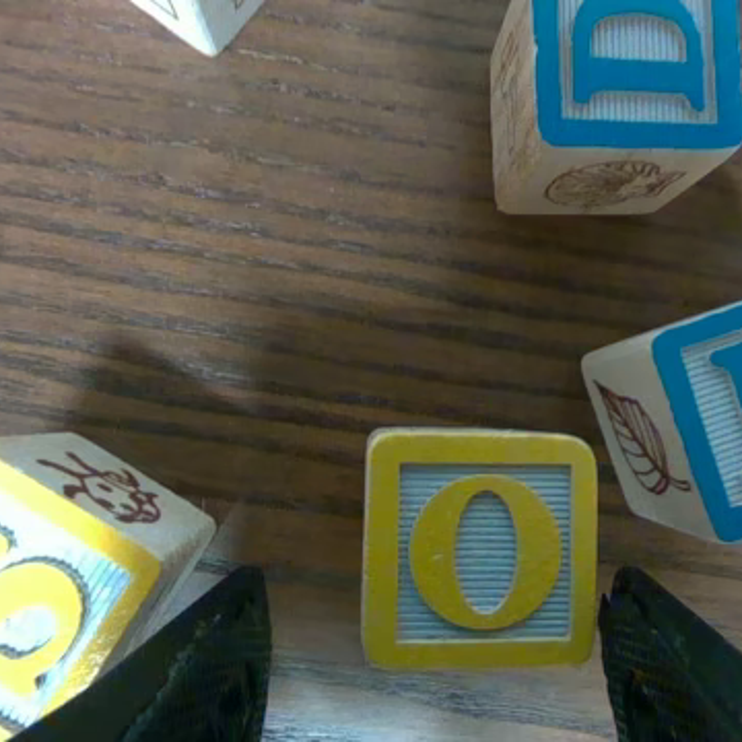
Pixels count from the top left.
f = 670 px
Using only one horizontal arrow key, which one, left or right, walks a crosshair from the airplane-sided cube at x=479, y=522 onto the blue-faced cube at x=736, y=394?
right
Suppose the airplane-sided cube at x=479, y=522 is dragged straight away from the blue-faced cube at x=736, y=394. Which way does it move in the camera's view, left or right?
left
